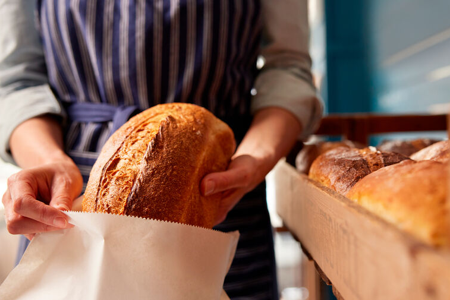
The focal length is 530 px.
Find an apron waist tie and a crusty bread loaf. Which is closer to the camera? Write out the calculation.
Apron waist tie: pixel (101, 113), depth ≈ 74.8 cm
Crusty bread loaf: pixel (161, 165), depth ≈ 54.4 cm
Comparison: 54.4 < 74.8
Answer: crusty bread loaf
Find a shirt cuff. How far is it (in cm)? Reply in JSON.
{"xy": [288, 97], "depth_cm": 75.7}
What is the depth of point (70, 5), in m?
0.73
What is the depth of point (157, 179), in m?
0.54
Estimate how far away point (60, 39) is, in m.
0.76
